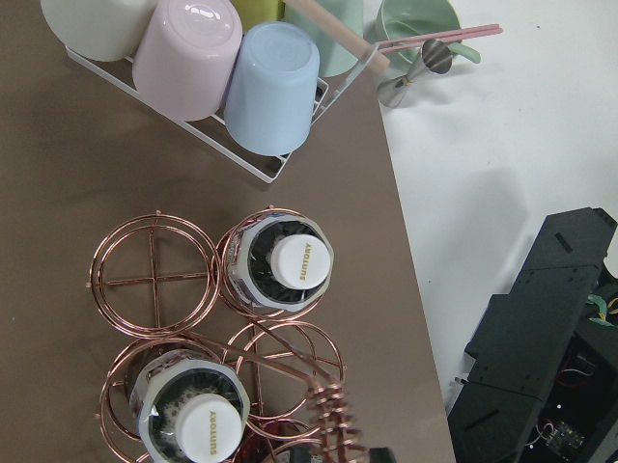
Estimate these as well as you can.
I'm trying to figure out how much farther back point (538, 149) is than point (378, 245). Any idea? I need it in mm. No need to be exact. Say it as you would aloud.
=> Two hundred forty-five millimetres
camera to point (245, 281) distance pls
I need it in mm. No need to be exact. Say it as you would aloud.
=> Three hundred twenty-one millimetres
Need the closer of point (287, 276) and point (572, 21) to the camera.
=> Point (287, 276)
